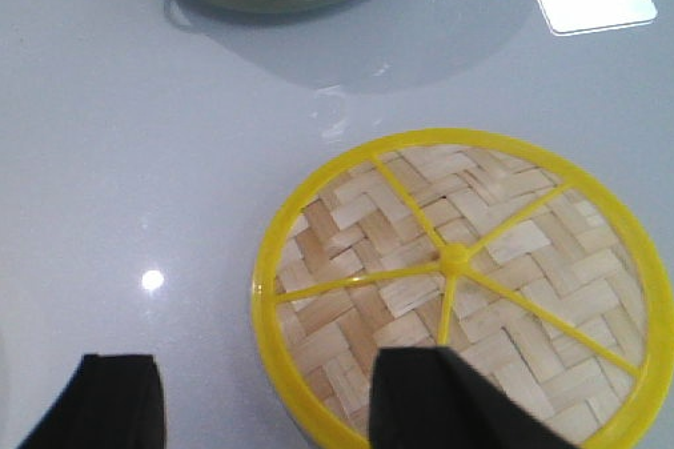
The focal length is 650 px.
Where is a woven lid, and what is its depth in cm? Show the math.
Location: (472, 243)
Edges: (253, 313), (669, 285)
Size in the image = √((669 - 253)² + (313 - 285)²) = 417 px
True size ≈ 21.8 cm
Distance from the camera = focal length · true size / size in the image = 650 · 21.8 / 417 = 34.0 cm
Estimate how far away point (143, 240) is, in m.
0.432
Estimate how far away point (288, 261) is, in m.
0.380
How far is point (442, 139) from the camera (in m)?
0.413
